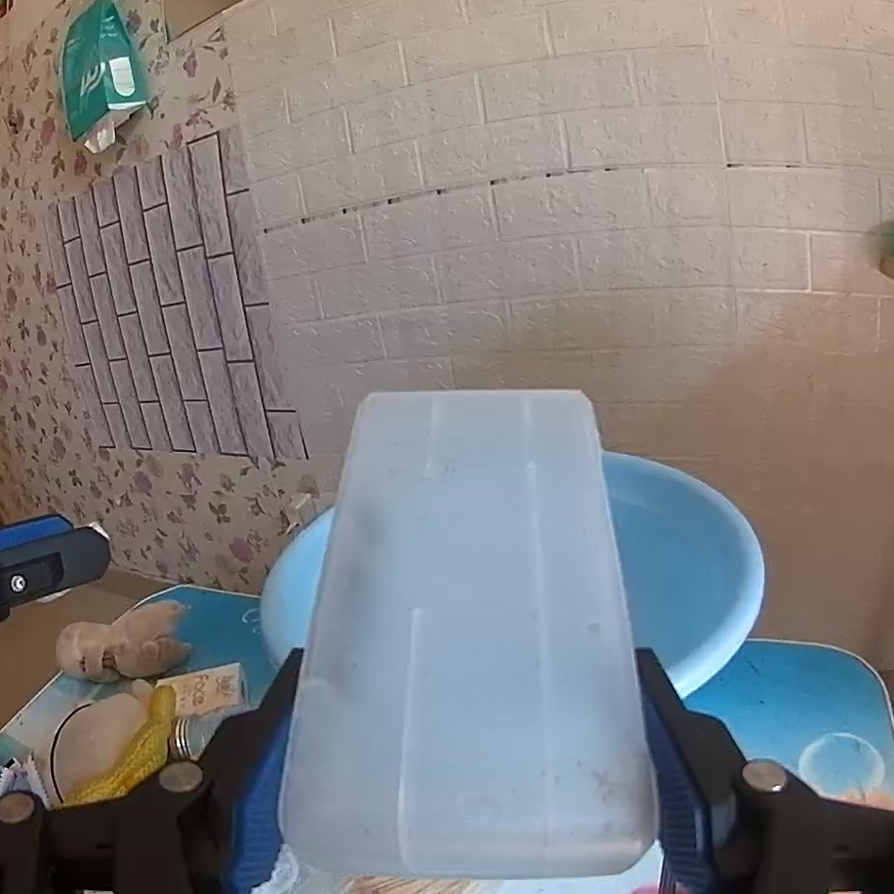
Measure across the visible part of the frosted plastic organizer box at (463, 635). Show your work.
Actual size ≈ 6.1 cm
Edges: (307, 635), (632, 635)
Size in pixels = 632 - 307 = 325 px
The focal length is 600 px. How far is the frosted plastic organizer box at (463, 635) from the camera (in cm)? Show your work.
Depth = focal length · actual size / size in pixels = 600 · 6.1 / 325 = 11.3 cm
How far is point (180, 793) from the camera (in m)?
0.069
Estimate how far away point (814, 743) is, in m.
0.262
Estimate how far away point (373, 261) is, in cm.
79.7
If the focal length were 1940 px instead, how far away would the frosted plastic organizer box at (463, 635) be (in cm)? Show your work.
Depth = focal length · actual size / size in pixels = 1940 · 6.1 / 325 = 36.4 cm
